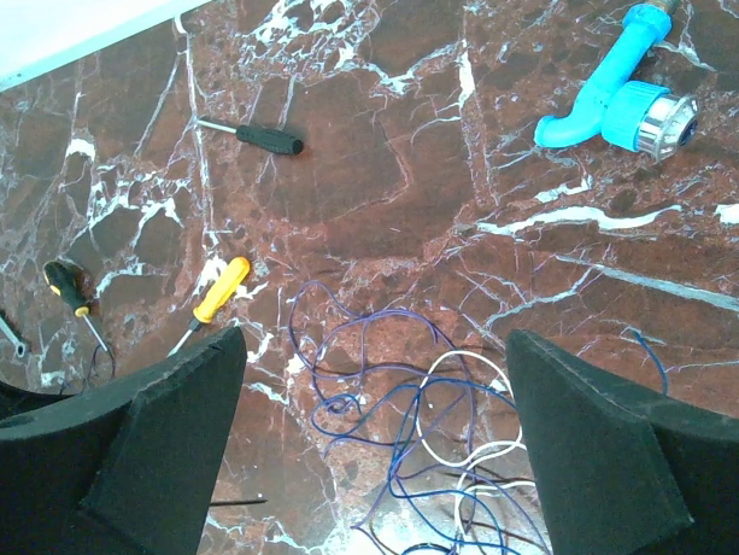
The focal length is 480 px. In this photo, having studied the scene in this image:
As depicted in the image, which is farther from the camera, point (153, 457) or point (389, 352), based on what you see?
point (389, 352)

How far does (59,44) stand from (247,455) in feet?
1.916

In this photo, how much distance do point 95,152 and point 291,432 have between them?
1.393 feet

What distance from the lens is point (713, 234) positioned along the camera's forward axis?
27.2 cm

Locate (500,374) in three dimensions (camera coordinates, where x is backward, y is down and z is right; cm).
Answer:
(-32.5, 6.7, 9.1)

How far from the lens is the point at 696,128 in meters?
0.281

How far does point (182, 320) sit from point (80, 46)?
0.406 m

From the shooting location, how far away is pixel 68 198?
0.596 meters

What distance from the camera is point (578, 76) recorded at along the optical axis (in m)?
0.316

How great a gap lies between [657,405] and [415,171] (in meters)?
0.306

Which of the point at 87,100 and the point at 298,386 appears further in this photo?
the point at 87,100

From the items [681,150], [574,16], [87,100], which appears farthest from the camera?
[87,100]

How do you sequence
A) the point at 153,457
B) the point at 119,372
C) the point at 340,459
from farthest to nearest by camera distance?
the point at 119,372 → the point at 340,459 → the point at 153,457

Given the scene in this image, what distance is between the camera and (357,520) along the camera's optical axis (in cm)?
36.8

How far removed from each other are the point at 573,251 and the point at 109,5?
58.1 centimetres

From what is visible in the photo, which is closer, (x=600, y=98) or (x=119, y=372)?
(x=600, y=98)

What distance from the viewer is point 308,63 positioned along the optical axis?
43.0 centimetres

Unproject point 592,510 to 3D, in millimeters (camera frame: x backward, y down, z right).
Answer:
(-91, 46, 44)

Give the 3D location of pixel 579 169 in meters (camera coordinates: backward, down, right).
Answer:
(-0.311, -0.072, 0.140)

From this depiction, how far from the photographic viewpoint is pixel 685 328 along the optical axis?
10.82 inches

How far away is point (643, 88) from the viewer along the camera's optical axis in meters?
0.266

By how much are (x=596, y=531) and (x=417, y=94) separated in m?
0.344

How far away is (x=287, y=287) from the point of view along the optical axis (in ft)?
1.377
